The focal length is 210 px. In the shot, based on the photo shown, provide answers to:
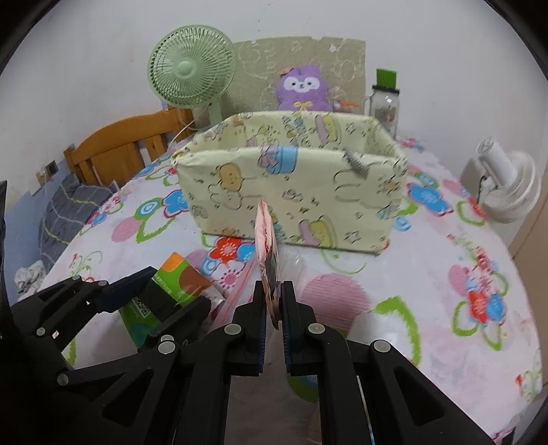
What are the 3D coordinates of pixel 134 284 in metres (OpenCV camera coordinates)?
(-0.097, 0.035, 0.123)

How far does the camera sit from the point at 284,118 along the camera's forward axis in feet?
0.826

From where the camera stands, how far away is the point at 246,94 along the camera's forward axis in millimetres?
545

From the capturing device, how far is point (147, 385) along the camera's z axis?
49 millimetres

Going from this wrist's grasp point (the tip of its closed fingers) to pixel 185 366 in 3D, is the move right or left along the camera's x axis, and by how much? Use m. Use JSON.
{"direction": "left", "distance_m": 0.033}

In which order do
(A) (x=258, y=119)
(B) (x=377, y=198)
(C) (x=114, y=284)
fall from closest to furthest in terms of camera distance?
1. (C) (x=114, y=284)
2. (B) (x=377, y=198)
3. (A) (x=258, y=119)

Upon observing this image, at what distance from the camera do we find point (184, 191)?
7.14 inches

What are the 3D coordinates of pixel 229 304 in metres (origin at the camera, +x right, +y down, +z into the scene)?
(-0.035, 0.057, 0.163)

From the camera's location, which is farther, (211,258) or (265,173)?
(211,258)

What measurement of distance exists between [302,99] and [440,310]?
1.639 ft

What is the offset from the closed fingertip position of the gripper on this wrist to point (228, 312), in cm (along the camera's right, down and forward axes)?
(-3.6, 2.5, 2.8)

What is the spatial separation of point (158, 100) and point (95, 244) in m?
0.611

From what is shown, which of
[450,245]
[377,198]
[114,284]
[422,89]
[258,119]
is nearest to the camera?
[114,284]

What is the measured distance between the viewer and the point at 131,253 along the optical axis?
0.220 m

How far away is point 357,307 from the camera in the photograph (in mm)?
151

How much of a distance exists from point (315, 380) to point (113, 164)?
3.568 feet

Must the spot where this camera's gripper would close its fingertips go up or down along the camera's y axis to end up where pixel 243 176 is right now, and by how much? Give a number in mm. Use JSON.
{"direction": "up", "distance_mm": 81}

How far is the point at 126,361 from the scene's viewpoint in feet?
0.168

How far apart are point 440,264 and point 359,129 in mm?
191

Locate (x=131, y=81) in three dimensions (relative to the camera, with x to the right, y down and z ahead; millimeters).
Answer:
(-538, -582, 504)

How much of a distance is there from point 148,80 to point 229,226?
461 mm

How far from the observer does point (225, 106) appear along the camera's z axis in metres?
0.579

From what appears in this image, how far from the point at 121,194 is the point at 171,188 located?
13.2cm

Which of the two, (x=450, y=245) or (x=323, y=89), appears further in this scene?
(x=323, y=89)

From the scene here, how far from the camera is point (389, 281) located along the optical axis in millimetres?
163

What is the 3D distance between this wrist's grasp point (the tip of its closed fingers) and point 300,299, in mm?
43

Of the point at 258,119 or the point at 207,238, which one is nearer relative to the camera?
the point at 207,238
